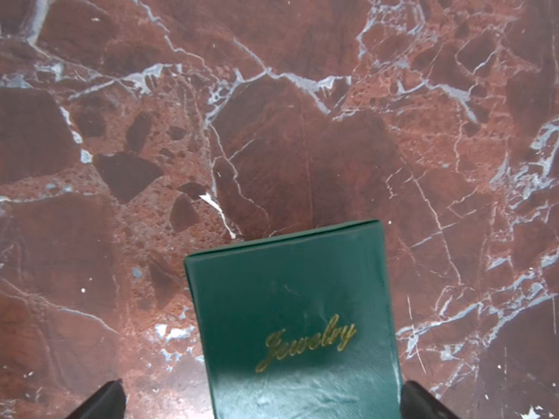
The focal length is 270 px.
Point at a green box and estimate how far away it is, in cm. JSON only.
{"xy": [291, 297], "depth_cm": 11.5}
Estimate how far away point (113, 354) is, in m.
0.140
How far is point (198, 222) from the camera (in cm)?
14.3
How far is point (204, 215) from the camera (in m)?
0.143
